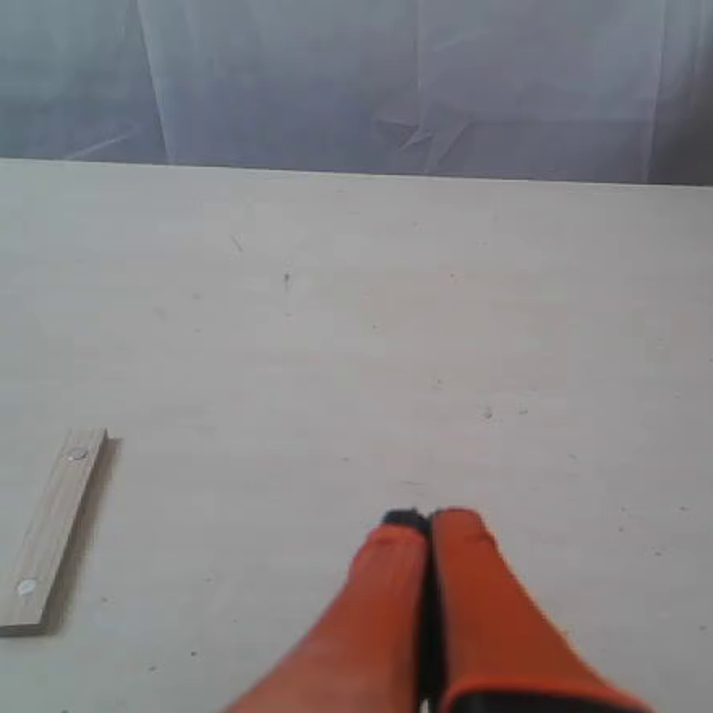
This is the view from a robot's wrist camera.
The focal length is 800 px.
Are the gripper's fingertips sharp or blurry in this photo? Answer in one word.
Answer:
blurry
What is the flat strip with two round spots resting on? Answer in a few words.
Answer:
a pale, speckled flat surface
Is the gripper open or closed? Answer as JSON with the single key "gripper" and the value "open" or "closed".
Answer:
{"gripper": "closed"}
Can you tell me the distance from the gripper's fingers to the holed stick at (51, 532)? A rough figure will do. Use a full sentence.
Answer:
The distance from the fingertips to the holed stick at (51, 532) is 279 mm.
